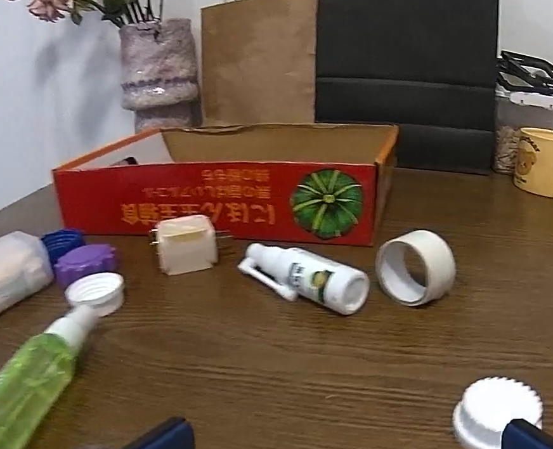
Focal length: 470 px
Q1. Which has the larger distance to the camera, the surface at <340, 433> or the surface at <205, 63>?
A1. The surface at <205, 63>.

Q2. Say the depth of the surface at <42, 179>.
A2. 1.050 metres.

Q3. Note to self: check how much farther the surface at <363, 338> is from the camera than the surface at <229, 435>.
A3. 0.066 metres.

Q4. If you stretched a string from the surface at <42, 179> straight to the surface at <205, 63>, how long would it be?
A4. 0.535 metres.

